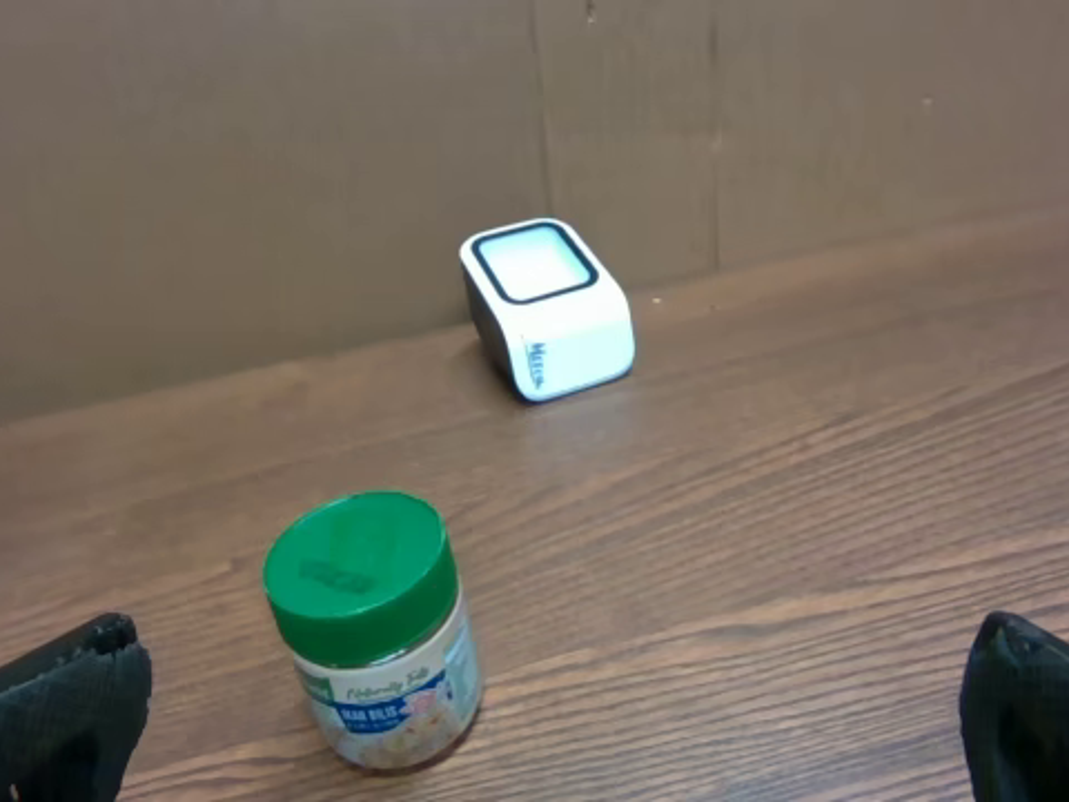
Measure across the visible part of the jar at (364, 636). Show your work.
Real span ~ 5.9 cm
Opposite edges: (295, 658), (463, 606)
Span in the image = sqrt((463 - 295)**2 + (658 - 606)**2) = 176 px
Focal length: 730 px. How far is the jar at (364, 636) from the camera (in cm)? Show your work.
Distance from the camera = focal length * real span / span in the image = 730 * 5.9 / 176 = 24.5 cm
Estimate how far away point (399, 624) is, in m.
0.24
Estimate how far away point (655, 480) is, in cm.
40.3
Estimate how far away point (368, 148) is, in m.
0.56
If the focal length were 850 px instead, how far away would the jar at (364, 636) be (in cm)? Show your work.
Distance from the camera = focal length * real span / span in the image = 850 * 5.9 / 176 = 28.5 cm
